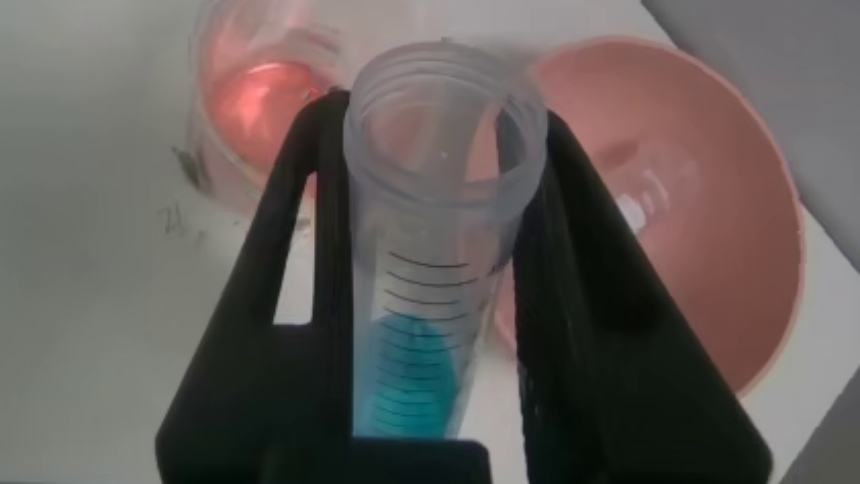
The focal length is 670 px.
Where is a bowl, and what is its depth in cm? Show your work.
Pixel: (628, 88)
Opposite edges: (608, 40), (792, 324)
Apparent size = √((792 − 608)² + (324 − 40)²) = 338 px
Physical size ≈ 13.7 cm
Depth = focal length × physical size ÷ apparent size = 670 × 13.7 ÷ 338 = 27.2 cm
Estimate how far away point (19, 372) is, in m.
0.253
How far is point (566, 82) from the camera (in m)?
0.285
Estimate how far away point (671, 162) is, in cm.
30.7
